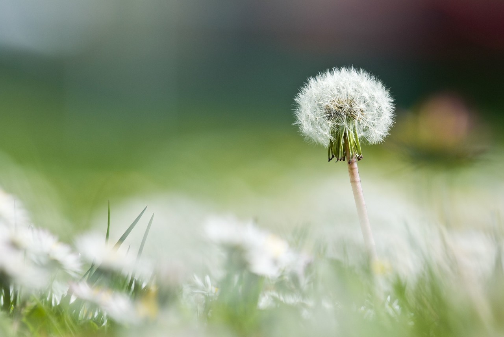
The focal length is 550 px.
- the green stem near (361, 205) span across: 0.3 centimeters
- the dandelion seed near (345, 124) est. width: 4.1 centimeters
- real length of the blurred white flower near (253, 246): 3.6 centimeters
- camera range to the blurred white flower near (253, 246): 18.9 centimeters
